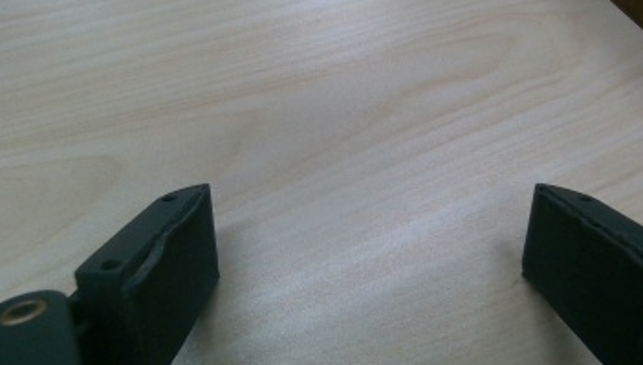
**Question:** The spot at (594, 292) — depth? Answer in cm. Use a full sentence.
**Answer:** From the viewpoint of this photo, the spot at (594, 292) is 7.0 cm away.

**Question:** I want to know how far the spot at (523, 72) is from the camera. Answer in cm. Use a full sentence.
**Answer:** The spot at (523, 72) lies at roughly 13.3 cm from the camera.

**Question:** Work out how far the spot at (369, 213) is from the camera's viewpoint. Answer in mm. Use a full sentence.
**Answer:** The camera is separated from the spot at (369, 213) by 108 mm.

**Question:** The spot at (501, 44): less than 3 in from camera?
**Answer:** no

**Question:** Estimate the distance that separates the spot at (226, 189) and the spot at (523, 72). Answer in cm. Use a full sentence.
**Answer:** The Euclidean distance from the spot at (226, 189) to the spot at (523, 72) measures 10.5 cm.

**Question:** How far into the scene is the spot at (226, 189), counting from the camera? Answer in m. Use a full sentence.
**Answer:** From the viewpoint of this photo, the spot at (226, 189) is 0.111 m away.

